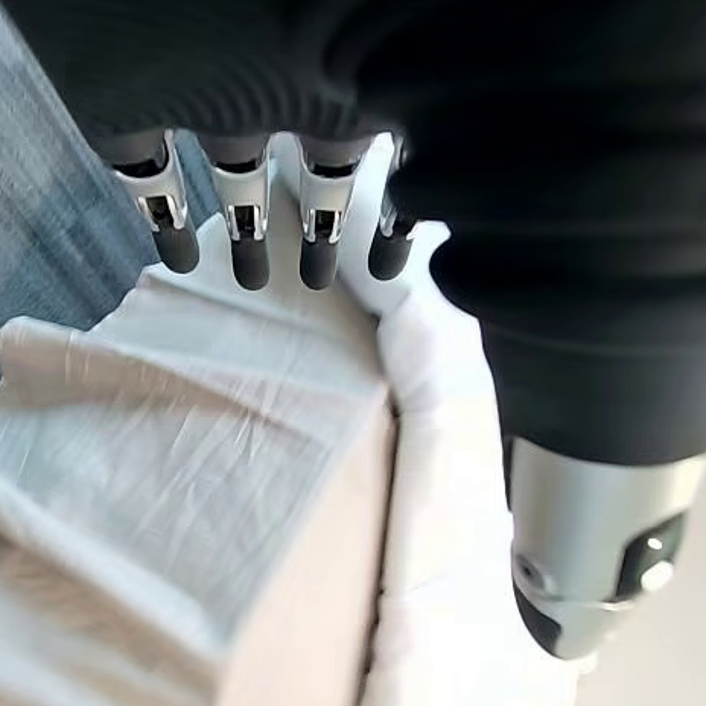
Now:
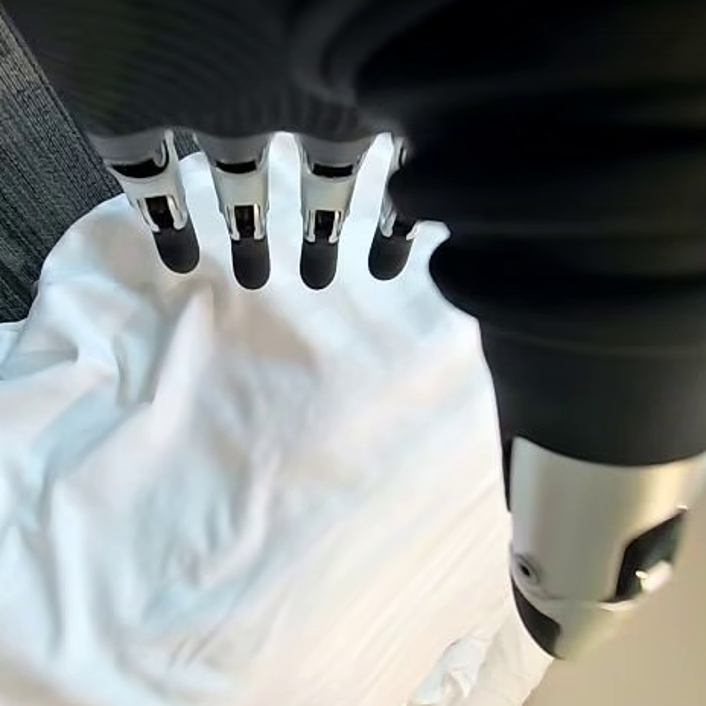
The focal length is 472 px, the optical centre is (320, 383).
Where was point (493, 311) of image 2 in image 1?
on the gripper
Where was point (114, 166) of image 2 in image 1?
on the gripper
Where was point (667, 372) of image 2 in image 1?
on the gripper
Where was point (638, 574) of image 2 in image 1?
on the gripper
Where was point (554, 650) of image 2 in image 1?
on the gripper
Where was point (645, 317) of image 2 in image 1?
on the gripper
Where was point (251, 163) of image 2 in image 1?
on the gripper
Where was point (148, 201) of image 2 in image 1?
on the gripper
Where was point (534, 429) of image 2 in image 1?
on the gripper
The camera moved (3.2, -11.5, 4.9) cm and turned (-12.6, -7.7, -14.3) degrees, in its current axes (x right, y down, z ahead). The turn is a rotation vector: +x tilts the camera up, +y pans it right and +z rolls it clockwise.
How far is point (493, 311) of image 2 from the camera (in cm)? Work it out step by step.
Match in image 1: it moves with the camera, so can't triangulate
Depth ≈ 7.3 cm
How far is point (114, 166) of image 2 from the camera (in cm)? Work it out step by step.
Match in image 1: it moves with the camera, so can't triangulate
Depth ≈ 11.5 cm
